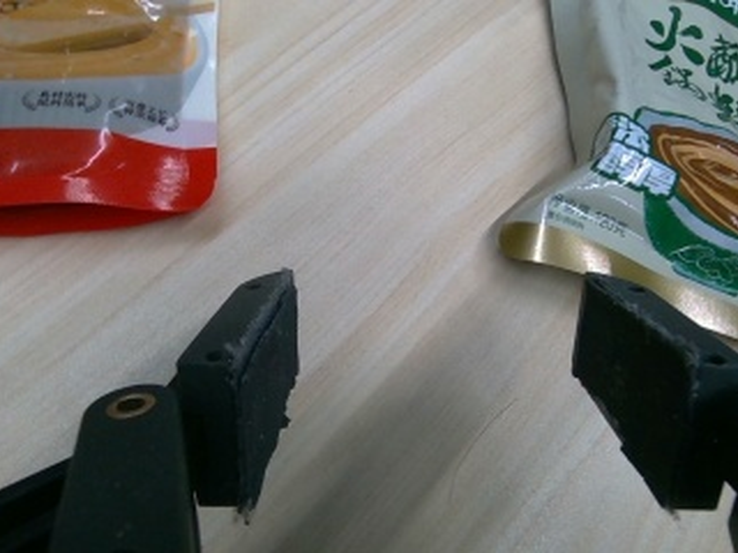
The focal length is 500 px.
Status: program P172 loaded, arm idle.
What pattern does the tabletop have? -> It has a light wood grain with streaks running diagonally.
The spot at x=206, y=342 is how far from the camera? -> The camera is 2.9 inches from the spot at x=206, y=342.
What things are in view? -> Two food pouches and a pair of black gripper jaws are in view, over a light wooden surface.
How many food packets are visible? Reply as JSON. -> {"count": 2}
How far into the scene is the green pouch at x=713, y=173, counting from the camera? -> 5.5 inches.
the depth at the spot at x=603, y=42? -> Roughly 6.1 inches from the viewpoint.
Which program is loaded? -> Program P172 is loaded.
